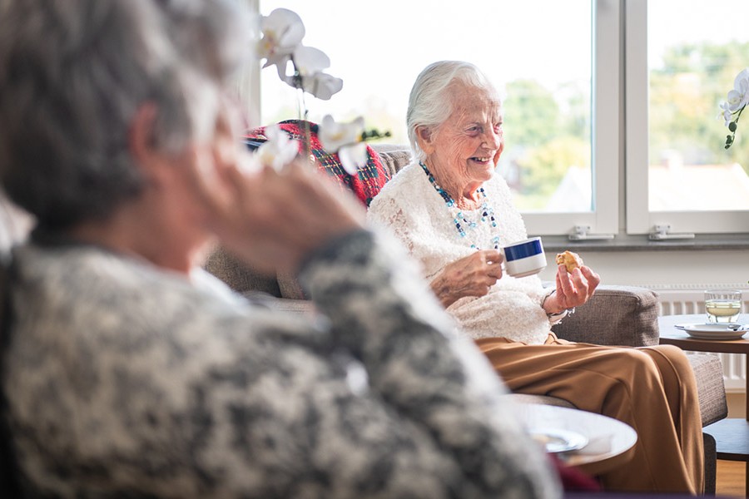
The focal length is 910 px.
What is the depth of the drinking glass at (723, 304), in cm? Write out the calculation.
Endpoints: (704, 306), (742, 306)
Real size ≈ 10.8 cm
Apparent size = 742 − 704 = 38 px
Distance = focal length × real size / apparent size = 910 × 10.8 / 38 = 258.6 cm
